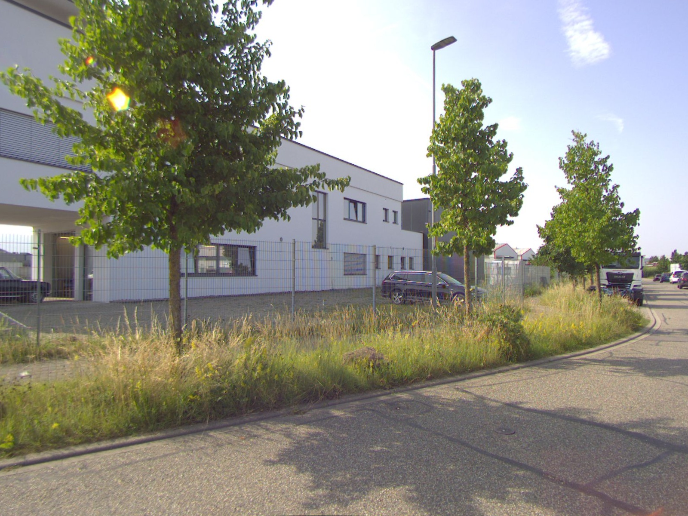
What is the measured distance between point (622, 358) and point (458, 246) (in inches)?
138

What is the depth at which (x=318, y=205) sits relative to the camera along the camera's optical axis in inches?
1237

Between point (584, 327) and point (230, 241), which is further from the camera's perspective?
point (584, 327)

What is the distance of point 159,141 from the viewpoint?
15.5 feet

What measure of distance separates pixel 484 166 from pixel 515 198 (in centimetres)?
78

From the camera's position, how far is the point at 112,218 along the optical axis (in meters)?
4.47

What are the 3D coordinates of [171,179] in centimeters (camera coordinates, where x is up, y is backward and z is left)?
(81, -447, 186)

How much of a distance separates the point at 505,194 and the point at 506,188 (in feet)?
0.36

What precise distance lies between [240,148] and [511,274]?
1521 cm

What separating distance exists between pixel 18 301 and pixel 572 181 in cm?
2019

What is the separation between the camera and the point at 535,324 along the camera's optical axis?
9.02 m

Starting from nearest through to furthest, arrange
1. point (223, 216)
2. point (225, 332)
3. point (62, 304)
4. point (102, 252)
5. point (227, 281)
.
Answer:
point (102, 252) → point (223, 216) → point (225, 332) → point (62, 304) → point (227, 281)

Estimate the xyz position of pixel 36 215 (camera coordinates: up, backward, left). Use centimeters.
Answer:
(171, -1696, 1281)

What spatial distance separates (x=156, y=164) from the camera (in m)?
4.72

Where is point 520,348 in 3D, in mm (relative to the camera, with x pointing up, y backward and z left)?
(-1608, -7961, -3227)

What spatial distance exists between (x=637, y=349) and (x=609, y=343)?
2.71ft

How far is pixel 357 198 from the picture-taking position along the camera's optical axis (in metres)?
33.0

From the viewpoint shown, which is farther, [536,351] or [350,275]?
[350,275]

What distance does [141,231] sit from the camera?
4.33m

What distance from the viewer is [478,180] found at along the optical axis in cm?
834

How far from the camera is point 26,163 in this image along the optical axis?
1401 cm

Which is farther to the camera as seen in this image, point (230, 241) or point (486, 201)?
point (230, 241)

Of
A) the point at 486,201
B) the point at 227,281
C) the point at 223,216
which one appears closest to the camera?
the point at 223,216
